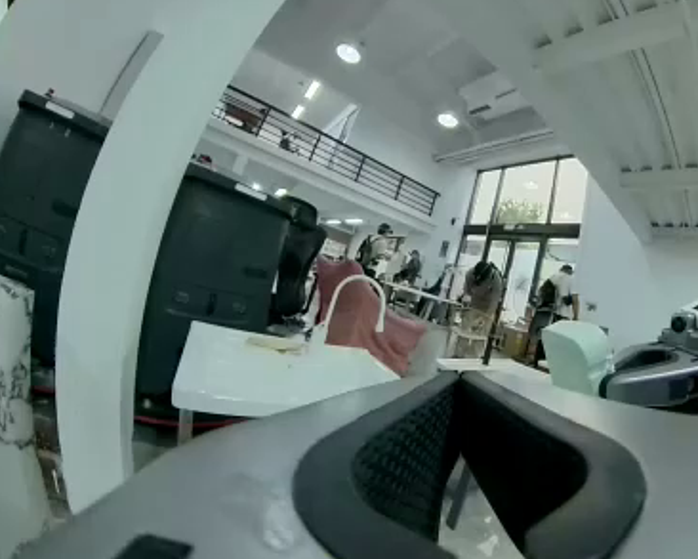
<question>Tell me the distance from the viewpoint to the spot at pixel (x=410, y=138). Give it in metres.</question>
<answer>7.32</answer>
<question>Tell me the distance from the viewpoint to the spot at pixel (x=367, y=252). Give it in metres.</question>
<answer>5.93</answer>
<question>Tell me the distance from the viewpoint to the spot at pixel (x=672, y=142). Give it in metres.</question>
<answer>1.27</answer>
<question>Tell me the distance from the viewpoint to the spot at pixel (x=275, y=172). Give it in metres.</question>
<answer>6.54</answer>
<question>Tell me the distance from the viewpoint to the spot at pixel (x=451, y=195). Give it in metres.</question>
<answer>7.64</answer>
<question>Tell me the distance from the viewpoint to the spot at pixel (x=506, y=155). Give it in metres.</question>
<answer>5.99</answer>
